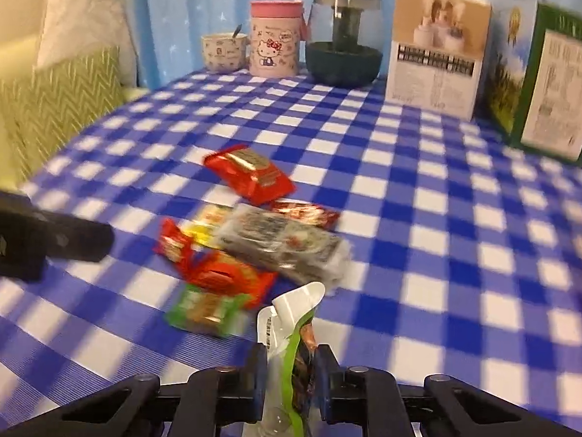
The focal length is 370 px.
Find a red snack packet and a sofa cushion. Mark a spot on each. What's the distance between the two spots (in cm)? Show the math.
Red snack packet: pixel (242, 169), depth ≈ 27.9 cm
Sofa cushion: pixel (45, 106), depth ≈ 85.1 cm
Difference across the image ≈ 79.0 cm
Depth difference = 85.1 - 27.9 = 57.2 cm
Straight-line distance = sqrt(difference across the image^2 + depth difference^2) = sqrt(79.0^2 + 57.2^2) = 97.5 cm
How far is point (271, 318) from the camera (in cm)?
14.1
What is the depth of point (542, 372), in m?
0.175
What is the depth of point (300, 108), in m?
0.442
